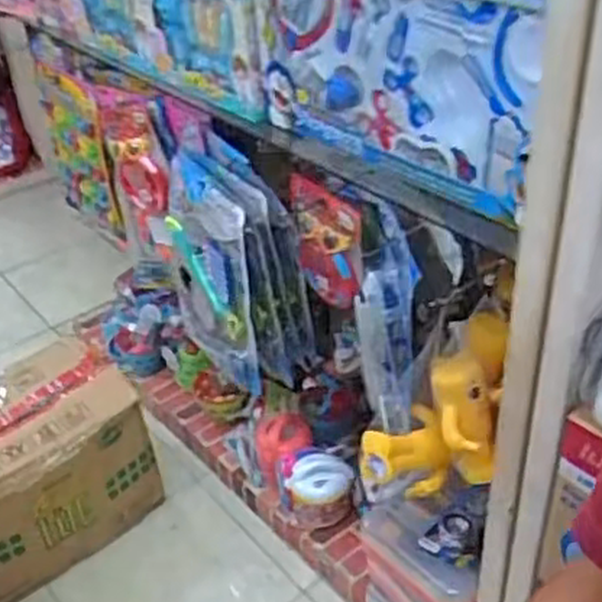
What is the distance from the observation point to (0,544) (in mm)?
1588

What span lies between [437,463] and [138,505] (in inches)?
32.80

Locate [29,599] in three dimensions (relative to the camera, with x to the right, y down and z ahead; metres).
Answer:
(-0.559, 0.615, 1.670)

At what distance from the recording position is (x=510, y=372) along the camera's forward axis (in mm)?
944

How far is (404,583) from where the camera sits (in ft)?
4.561

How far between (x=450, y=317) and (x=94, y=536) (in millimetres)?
1007

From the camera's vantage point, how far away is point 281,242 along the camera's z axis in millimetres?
1409

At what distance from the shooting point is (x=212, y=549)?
1849 millimetres

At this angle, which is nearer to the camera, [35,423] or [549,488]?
[549,488]

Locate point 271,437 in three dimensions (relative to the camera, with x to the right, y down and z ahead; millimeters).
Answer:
(-64, 294, 1763)

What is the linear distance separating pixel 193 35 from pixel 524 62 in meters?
0.675

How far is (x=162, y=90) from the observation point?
5.019ft

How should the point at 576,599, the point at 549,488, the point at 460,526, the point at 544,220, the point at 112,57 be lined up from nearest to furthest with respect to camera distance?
the point at 576,599 < the point at 544,220 < the point at 549,488 < the point at 460,526 < the point at 112,57

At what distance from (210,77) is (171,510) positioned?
0.991m

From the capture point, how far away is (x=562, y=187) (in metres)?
0.785

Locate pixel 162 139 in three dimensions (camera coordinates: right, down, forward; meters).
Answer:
(-0.275, -0.321, 1.657)

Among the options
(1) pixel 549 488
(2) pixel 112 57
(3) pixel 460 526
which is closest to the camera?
(1) pixel 549 488

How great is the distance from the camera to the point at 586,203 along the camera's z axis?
77.0 centimetres

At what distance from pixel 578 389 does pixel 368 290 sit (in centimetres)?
37.2

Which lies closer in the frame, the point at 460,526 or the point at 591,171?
the point at 591,171

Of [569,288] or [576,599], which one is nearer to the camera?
[576,599]

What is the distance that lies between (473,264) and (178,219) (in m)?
0.644

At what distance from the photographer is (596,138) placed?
0.723m
